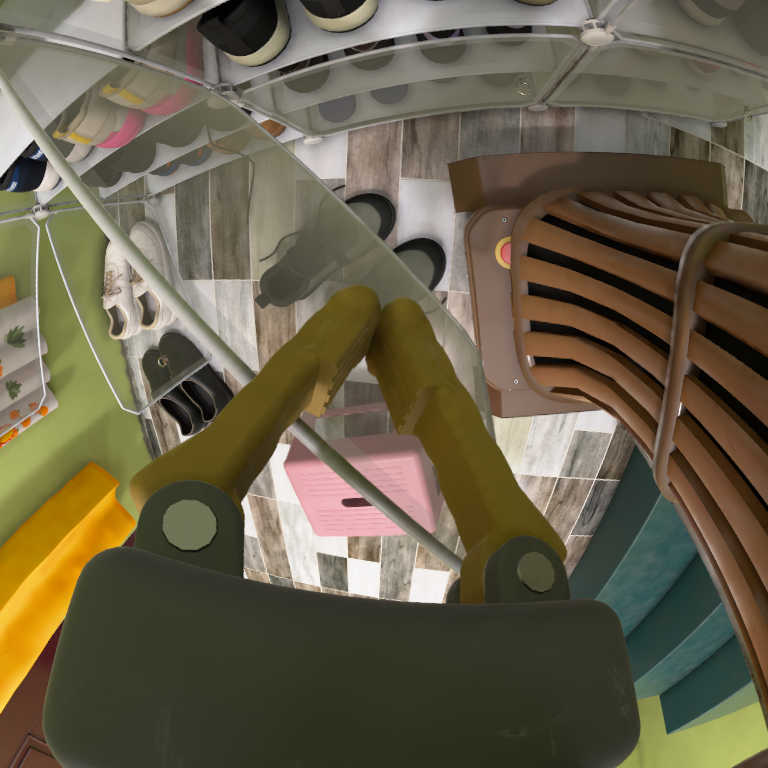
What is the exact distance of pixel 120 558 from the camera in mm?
35

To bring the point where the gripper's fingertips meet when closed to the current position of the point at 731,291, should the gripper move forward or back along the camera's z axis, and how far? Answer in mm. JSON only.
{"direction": "forward", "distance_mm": 49}

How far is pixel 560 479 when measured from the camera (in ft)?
2.853

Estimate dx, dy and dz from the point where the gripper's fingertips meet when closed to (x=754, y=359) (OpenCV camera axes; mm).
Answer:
(244, 6, 27)

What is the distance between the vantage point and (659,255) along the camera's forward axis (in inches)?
10.41

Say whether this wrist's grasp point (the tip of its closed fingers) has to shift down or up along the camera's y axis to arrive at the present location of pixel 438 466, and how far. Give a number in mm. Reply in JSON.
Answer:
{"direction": "down", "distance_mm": 44}

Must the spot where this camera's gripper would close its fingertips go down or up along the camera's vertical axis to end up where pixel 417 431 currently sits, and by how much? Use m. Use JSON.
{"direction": "down", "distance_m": 0.035}

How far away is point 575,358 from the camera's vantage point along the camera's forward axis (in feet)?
1.489

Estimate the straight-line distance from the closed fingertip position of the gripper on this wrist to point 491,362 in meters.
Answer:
0.470

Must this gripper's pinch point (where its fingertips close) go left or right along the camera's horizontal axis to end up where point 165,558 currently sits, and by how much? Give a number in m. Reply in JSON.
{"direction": "left", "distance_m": 0.024}

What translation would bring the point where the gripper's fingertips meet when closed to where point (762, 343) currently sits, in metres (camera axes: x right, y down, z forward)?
(0.216, -0.001, 0.001)

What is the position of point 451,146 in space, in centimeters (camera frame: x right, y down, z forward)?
(12.6, -44.4, 60.4)

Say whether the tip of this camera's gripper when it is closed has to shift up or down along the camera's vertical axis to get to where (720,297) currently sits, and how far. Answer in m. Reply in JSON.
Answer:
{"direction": "up", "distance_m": 0.035}

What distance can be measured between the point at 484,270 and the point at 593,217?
17.9cm

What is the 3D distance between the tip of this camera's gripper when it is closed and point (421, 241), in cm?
58.8

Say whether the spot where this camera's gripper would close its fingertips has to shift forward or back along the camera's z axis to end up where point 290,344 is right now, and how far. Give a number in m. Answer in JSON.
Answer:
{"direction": "back", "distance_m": 0.038}

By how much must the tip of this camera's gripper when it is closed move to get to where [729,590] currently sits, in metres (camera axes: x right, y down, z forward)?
(0.245, 0.165, 0.022)

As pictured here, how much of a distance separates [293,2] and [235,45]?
0.373ft

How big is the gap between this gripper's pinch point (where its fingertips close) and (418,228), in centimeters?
62.0

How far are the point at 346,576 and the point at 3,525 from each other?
1.049m
